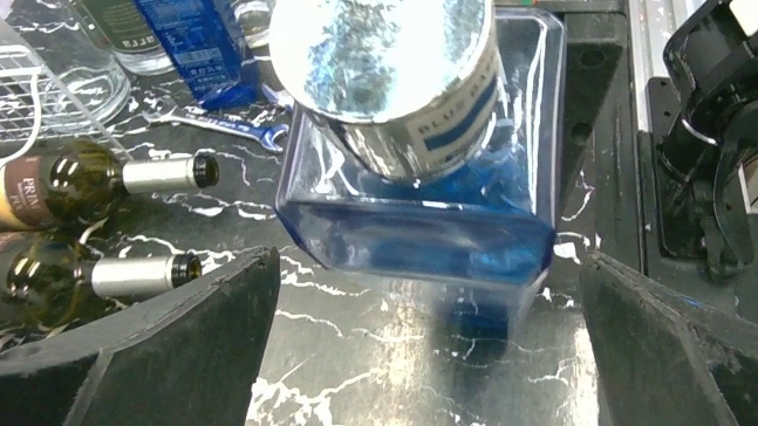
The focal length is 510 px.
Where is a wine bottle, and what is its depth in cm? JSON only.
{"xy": [60, 189], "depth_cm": 39.7}
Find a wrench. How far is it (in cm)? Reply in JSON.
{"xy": [184, 116], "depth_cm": 51.6}
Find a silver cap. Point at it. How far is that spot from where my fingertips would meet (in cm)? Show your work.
Where the fingertips would meet: pixel (428, 260), depth ≈ 14.9 cm
Silver cap: pixel (384, 28), depth ≈ 7.8 cm
Ahead = object depth − fingertip depth = 7.8 − 14.9 = -7.1 cm
Right of the fingertips ≈ -0.6 cm
Down from the fingertips ≈ -4.4 cm
Total distance = √(ahead² + right² + down²) = √((-7.1)² + (-0.6)² + (-4.4)²) = 8.4 cm
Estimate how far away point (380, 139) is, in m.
0.080
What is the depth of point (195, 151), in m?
0.492
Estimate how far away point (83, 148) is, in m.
0.416
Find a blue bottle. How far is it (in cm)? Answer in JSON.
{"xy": [422, 75], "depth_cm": 7.5}
